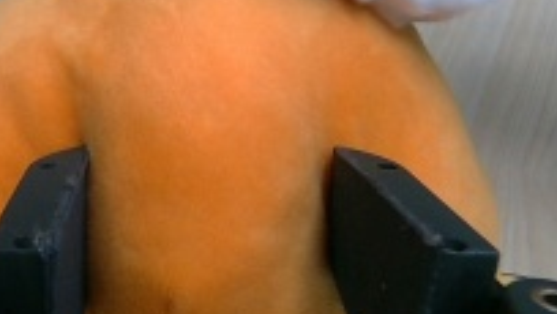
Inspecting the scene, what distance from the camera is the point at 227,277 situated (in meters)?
0.09

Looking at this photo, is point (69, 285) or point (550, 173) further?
point (550, 173)

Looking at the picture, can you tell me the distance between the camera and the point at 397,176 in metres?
0.09

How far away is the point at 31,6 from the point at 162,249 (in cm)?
5.8

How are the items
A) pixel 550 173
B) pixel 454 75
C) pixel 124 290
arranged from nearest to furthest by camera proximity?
pixel 124 290, pixel 550 173, pixel 454 75

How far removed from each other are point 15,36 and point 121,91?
26 millimetres

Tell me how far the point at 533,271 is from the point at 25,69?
0.17 metres

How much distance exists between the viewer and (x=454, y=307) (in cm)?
7.5

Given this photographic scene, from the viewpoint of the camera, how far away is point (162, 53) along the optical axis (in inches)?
3.57

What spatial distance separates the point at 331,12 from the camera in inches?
3.99

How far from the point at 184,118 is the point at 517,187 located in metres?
0.17

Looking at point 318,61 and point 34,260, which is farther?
point 318,61

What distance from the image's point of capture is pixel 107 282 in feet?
0.29

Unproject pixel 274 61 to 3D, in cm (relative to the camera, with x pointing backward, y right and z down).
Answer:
(-9.4, -0.1, -1.5)

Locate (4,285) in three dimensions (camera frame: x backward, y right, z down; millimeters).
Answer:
(-65, -32, 15)

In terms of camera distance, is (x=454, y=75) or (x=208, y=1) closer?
(x=208, y=1)

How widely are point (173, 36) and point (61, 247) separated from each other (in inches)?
1.48

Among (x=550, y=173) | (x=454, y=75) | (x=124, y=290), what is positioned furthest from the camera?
(x=454, y=75)

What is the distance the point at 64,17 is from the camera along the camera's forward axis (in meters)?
0.11

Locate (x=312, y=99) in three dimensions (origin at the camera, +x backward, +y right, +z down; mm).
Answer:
(-98, 5, -9)

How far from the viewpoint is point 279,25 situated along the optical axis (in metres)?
0.10

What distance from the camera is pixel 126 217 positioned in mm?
89

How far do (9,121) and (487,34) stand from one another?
0.24m
